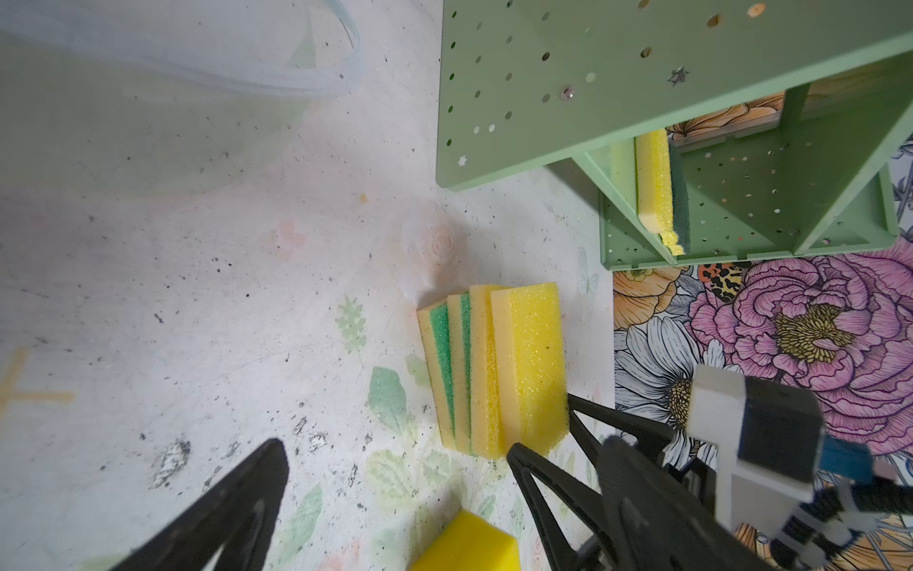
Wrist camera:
Along the tool axis, the plain yellow sponge at pixel 490,447 sits beyond the tool tip by 91 millimeters.
The lateral correction needed for the plain yellow sponge at pixel 490,447 is to the right.
